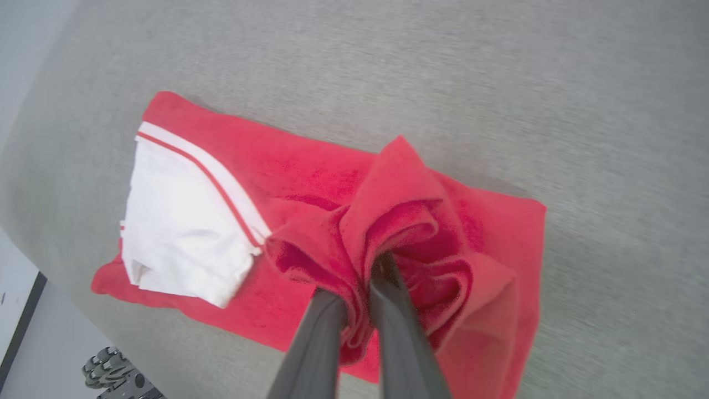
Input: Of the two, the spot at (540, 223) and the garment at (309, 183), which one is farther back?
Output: the garment at (309, 183)
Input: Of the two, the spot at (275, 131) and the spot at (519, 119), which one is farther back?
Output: the spot at (275, 131)
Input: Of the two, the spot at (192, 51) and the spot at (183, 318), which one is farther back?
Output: the spot at (192, 51)
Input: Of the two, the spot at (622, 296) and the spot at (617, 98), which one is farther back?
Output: the spot at (617, 98)
